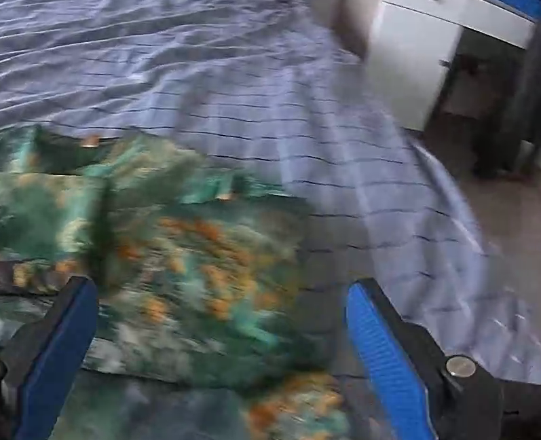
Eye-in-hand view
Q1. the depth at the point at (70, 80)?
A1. 24.6 in

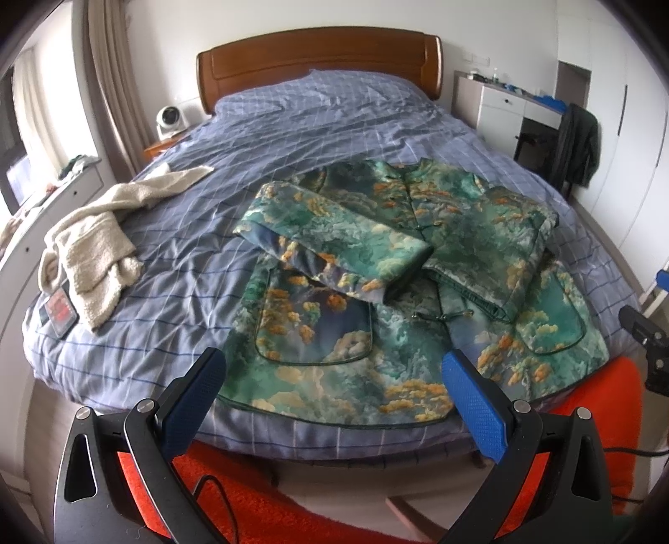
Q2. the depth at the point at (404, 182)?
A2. 21.3 in

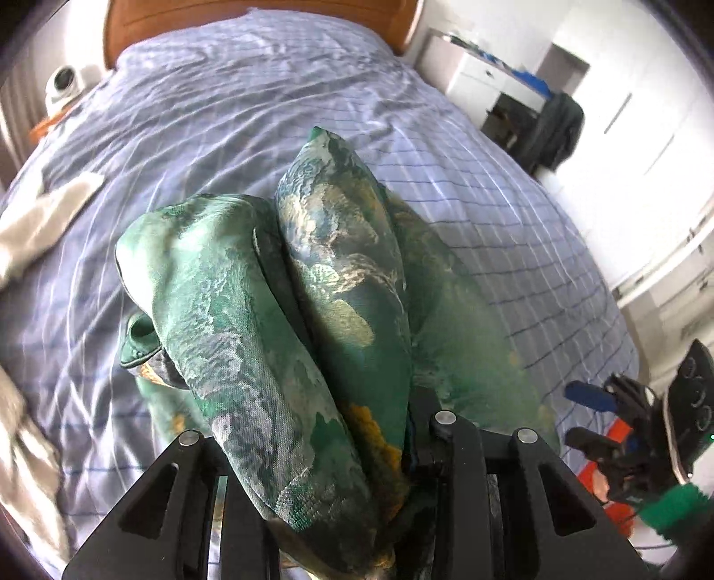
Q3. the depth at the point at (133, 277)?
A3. 3.5 in

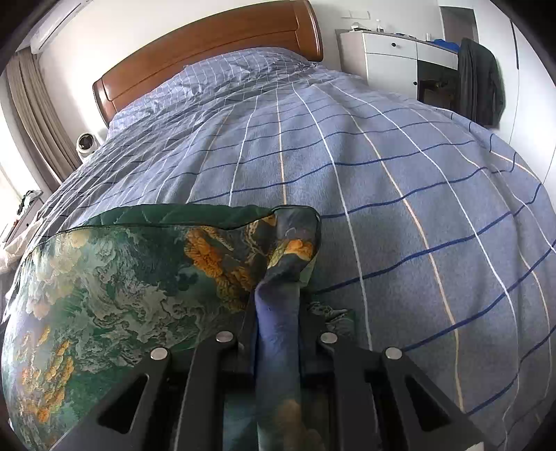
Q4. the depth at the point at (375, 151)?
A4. 7.0 in

